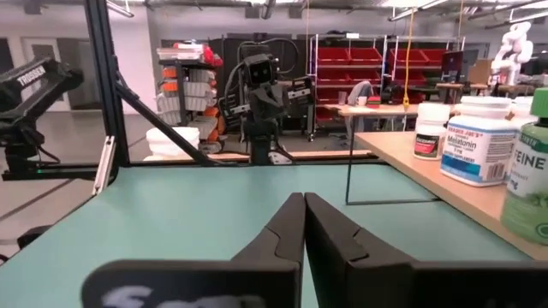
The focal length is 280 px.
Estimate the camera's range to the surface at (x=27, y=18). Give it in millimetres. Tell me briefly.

From where the picture was taken, the surface at (x=27, y=18) is about 3997 mm away.

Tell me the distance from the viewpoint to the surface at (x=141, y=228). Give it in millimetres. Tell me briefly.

Seen from the camera, the surface at (x=141, y=228) lies at a depth of 462 mm.

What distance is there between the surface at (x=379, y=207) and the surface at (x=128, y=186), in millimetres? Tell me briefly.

Taking depth into account, the surface at (x=379, y=207) and the surface at (x=128, y=186) are 548 mm apart.

